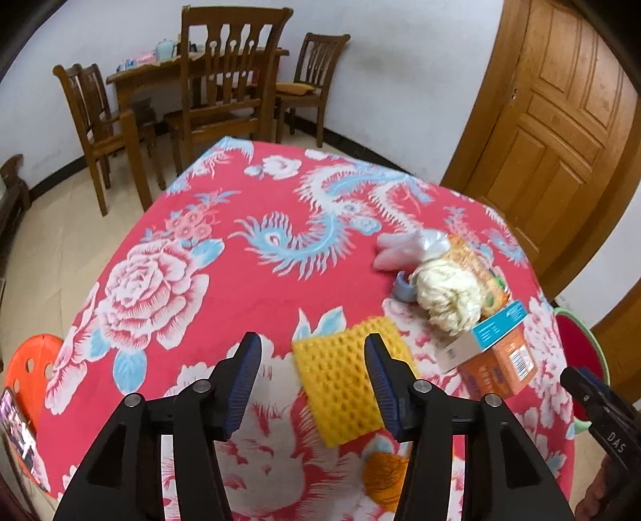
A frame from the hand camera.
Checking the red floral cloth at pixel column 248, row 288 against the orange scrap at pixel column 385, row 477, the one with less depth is the orange scrap.
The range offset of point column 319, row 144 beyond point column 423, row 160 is 15.9in.
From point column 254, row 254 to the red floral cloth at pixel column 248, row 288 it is 1.5in.
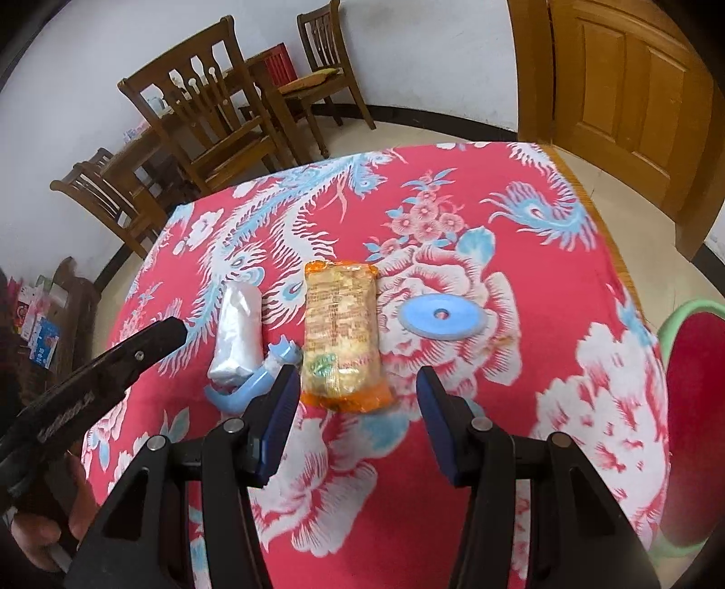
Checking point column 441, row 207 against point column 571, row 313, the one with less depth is point column 571, row 313.
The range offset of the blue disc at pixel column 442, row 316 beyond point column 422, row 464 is 1.6in.
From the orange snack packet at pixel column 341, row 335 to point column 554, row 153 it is 11.4in.
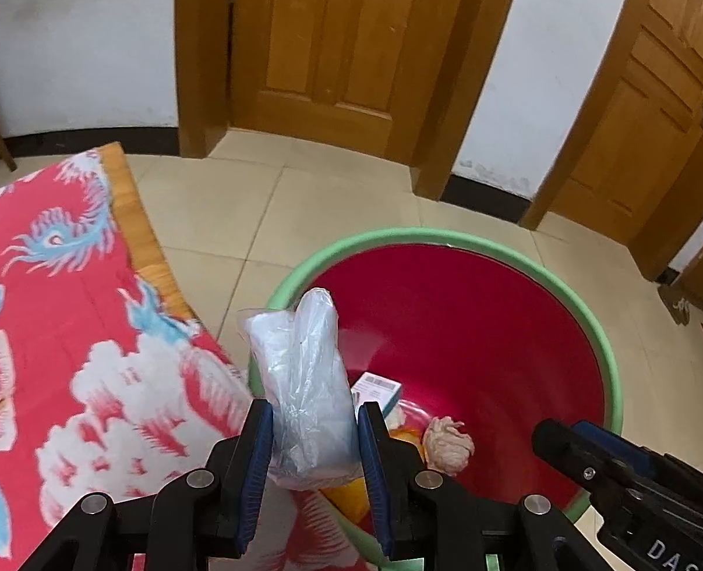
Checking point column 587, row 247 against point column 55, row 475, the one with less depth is point column 55, row 475.
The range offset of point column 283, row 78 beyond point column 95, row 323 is 41.6in.
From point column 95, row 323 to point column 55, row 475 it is 3.1in.
